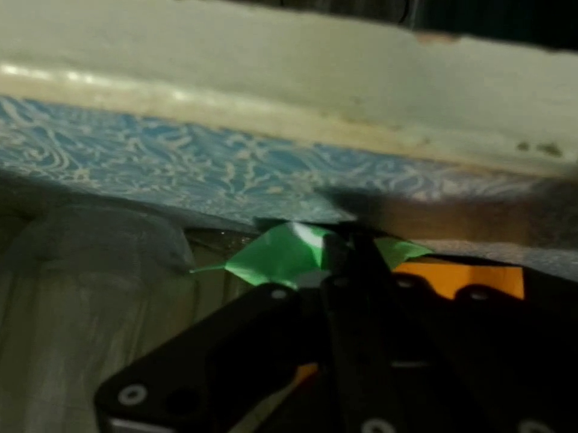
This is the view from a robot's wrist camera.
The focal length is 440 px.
Input: Looking at this photo, is the green packet at (274, 256) or the shelf at (166, 67) farther from where the picture was taken?
Output: the green packet
Input: How far does the spot at pixel (159, 299) lie from the point of view of this shot?
Output: 20.0 cm
Input: Given 5.7 cm, is the spot at pixel (413, 45) nearer the camera than that? (yes/no)
Output: no
Input: Camera-to-spot at pixel (361, 37) range?
Output: 8.3 cm
